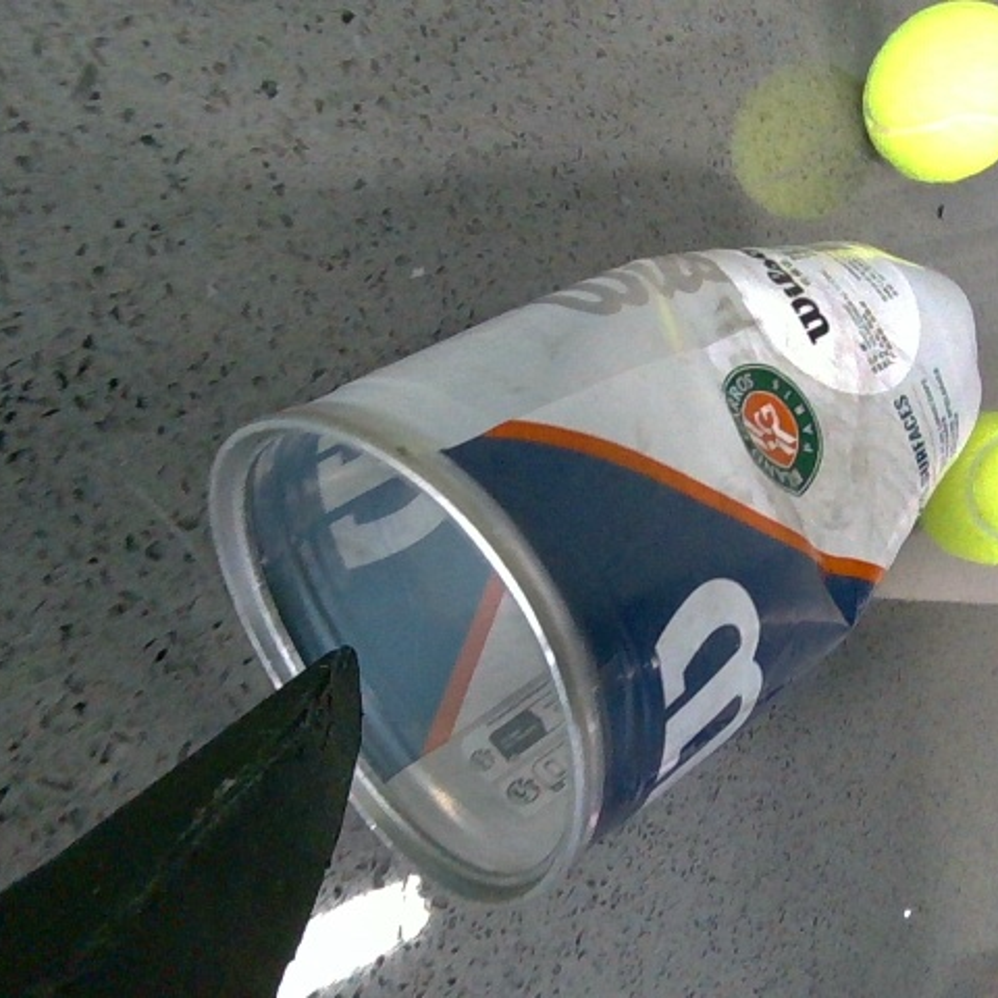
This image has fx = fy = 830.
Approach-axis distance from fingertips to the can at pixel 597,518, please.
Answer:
~0.8 inches
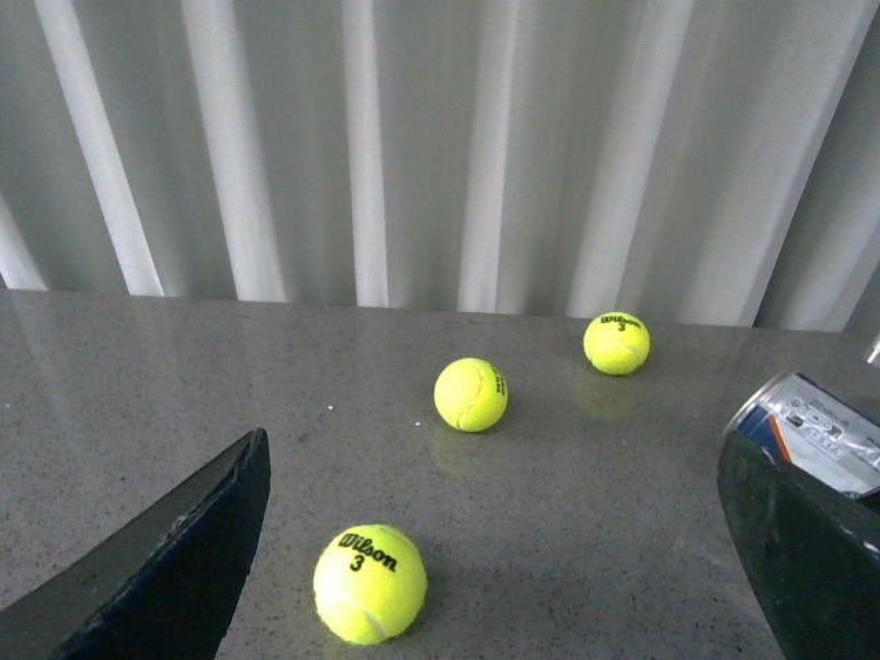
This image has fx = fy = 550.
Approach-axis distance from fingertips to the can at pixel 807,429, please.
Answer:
~7.6 inches
